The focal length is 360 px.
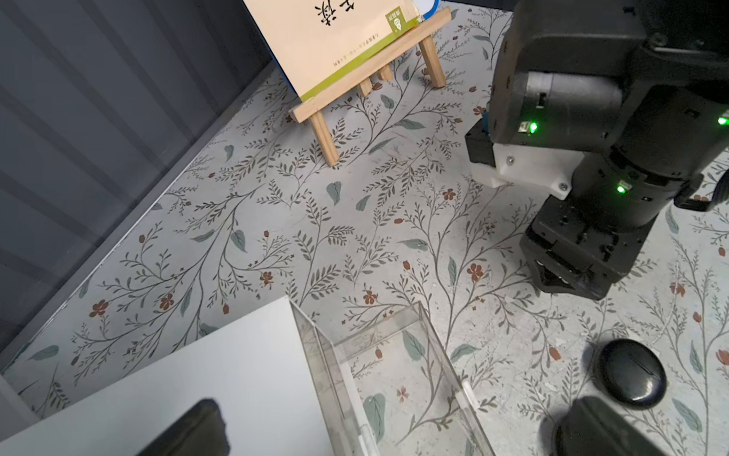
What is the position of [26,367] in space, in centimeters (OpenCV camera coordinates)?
(-32.8, 12.7, 38.9)

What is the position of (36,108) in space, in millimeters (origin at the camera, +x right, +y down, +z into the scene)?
(-320, -111, 379)

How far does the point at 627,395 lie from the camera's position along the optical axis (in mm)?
259

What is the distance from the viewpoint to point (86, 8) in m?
0.38

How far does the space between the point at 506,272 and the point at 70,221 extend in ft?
1.59

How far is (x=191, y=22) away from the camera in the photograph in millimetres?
474

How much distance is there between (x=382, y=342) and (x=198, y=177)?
311 millimetres

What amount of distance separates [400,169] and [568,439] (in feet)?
1.14

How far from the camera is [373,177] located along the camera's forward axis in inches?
16.66

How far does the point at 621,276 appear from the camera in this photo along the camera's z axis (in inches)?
8.65

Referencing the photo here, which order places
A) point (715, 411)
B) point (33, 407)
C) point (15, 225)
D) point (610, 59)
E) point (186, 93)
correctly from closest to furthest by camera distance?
1. point (610, 59)
2. point (715, 411)
3. point (33, 407)
4. point (15, 225)
5. point (186, 93)

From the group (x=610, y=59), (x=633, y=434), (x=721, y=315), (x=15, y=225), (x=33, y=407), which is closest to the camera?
(x=633, y=434)

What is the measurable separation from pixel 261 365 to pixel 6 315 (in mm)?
401

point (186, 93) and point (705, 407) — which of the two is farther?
point (186, 93)

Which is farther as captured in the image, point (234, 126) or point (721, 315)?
point (234, 126)

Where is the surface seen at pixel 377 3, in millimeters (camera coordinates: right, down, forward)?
(16, -223, 372)

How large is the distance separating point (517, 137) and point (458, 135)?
0.26 metres

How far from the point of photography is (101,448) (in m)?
0.19

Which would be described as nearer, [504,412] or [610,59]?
[610,59]

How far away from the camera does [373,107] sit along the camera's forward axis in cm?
48.0

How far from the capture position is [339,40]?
1.213 feet

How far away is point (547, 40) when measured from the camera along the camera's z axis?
5.78 inches

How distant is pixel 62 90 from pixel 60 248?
0.17 m
